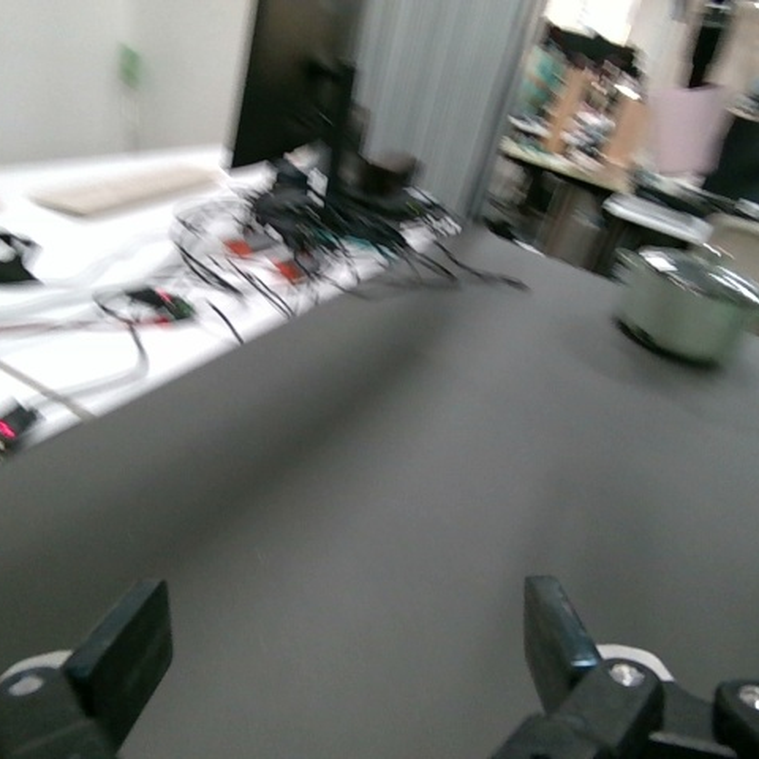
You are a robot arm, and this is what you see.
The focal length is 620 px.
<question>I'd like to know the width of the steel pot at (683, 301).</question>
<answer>About 23.7 cm.</answer>
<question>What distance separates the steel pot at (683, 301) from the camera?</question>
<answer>About 109.2 cm.</answer>
